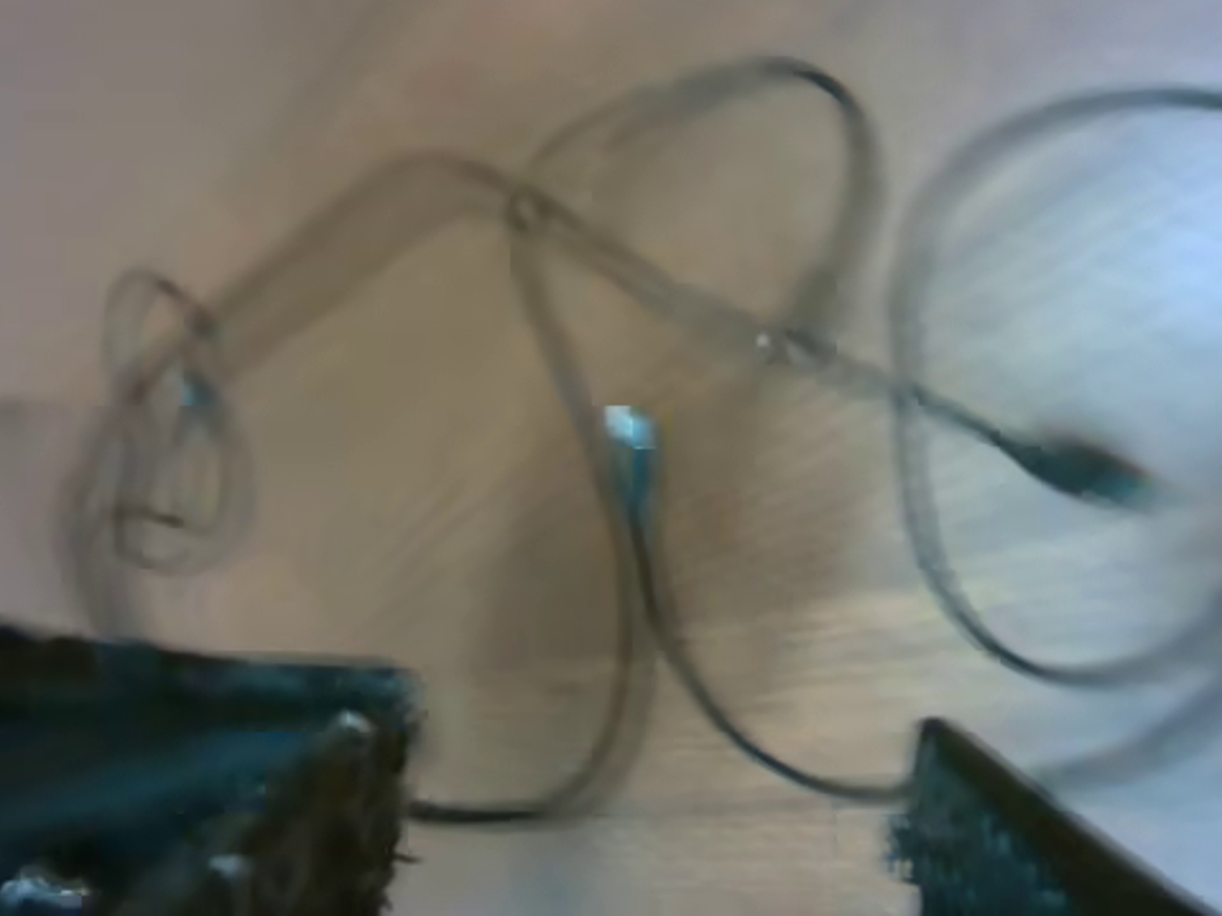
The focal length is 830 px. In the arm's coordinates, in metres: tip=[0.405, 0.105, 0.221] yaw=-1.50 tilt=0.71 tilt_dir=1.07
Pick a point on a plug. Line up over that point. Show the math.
Plug: at (1077, 468)
Going straight down, the gripper lands at: (1064, 522)
Error right in the picture ≈ 0.003 m
Error up in the picture ≈ 0.019 m
Picture right, in the arm's axes = (cos(yaw), sin(yaw)) = (cos(-1.50), sin(-1.50)) = (0.071, -0.997)
Picture up, in the arm's axes = (-sin(yaw), cos(yaw)) = (0.997, 0.071)
Move = error right · picture right + error up · picture up = 0.003 · (0.071, -0.997) + 0.019 · (0.997, 0.071) = (0.019, -0.002) m
New position = tip + move = (0.405, 0.105) + (0.019, -0.002) = (0.424, 0.103) m
Length of the move = √(0.019² + (-0.002)²) = 0.019 m
Lined up before the move (within 0.02 m)? 0.019 < 0.02, so yes
